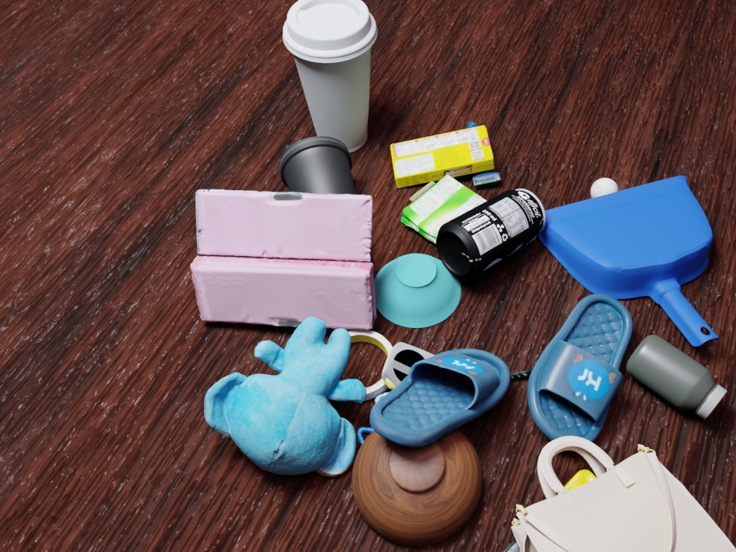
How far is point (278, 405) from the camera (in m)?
0.76
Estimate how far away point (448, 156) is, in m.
1.07
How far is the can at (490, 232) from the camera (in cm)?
95.8
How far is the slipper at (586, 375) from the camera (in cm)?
84.9
